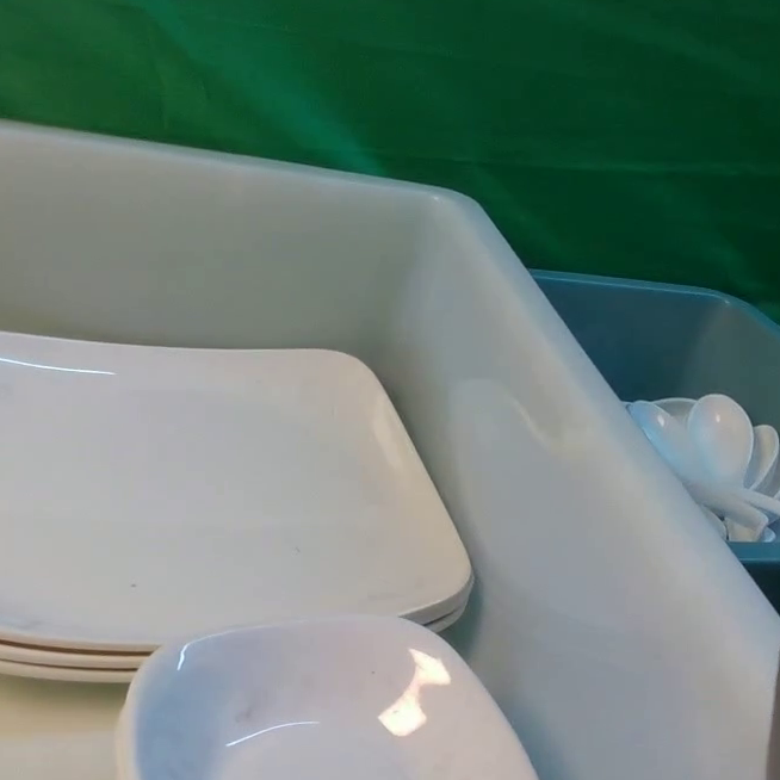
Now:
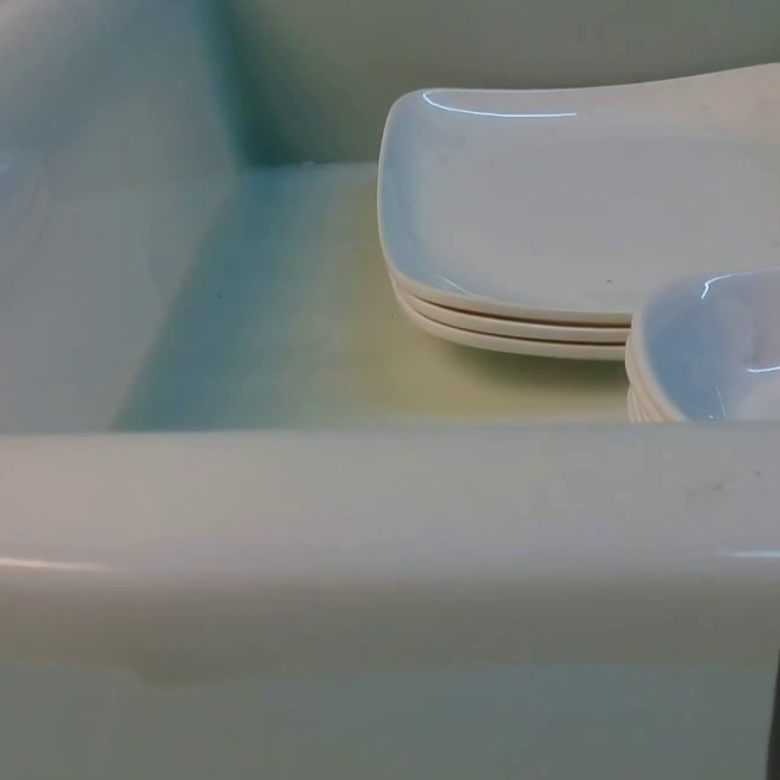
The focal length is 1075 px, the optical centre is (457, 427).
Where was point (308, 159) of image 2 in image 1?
out of view
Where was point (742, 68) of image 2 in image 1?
[295, 347]
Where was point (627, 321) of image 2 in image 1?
[140, 652]
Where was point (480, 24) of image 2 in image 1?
[42, 275]
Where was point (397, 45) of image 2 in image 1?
out of view
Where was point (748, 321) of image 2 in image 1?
[245, 680]
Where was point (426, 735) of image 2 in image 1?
out of view
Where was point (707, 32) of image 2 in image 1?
[266, 312]
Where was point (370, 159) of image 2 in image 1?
out of view
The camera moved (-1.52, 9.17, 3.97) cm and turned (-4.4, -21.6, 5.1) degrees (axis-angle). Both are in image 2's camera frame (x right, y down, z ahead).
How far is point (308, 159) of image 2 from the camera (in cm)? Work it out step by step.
In image 1: out of view, so can't triangulate
Depth by eye: about 58.7 cm
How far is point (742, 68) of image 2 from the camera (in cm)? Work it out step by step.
In image 1: (295, 347)
Lens distortion: small
Without the rotation = (295, 347) rotated by (4.4, 21.6, -5.1) degrees = (695, 257)
Shift in y = 257 - 68 = 189 px
Pixels from centre = 257 - 427 = -170 px
Depth = (focal length * move down - pixels from centre * move ahead) / shift = (1075 * 9.17 - (-170) * 3.97) / 189 = (9857.75 - (-674.9)) / 189 = 10532.65 / 189 = 55.7 cm
